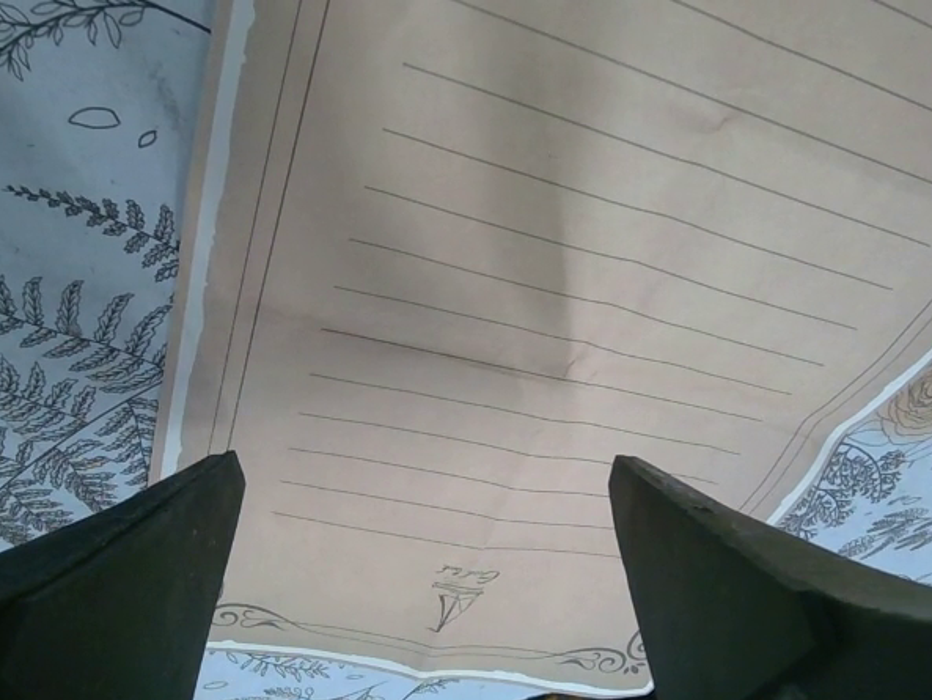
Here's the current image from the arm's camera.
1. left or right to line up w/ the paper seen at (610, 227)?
Right, as far as I can tell.
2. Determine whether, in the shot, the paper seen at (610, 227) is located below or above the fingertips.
The paper seen at (610, 227) appears above the fingertips in the shot.
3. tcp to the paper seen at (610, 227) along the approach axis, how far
Estimated 0.041 metres.
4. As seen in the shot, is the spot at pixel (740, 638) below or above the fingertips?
The spot at pixel (740, 638) appears below the fingertips in the shot.
